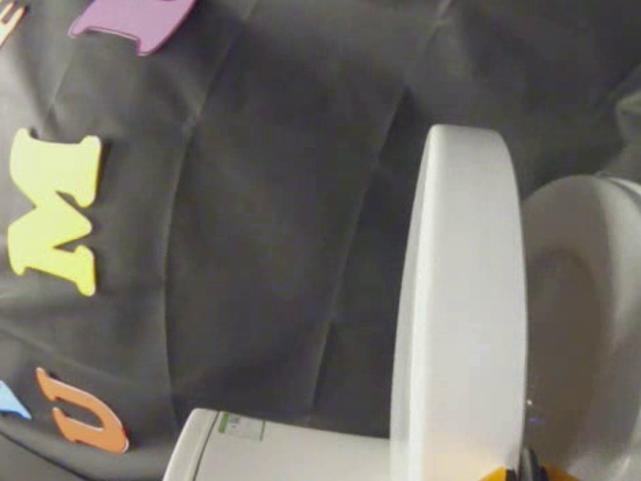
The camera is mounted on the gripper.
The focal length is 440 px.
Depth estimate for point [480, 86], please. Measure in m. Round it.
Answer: 0.81 metres
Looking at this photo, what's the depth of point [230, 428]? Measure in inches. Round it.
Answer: 23 inches
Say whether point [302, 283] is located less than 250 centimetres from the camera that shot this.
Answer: yes
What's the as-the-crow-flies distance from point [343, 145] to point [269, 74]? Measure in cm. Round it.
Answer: 25 centimetres
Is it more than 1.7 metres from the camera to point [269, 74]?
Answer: no
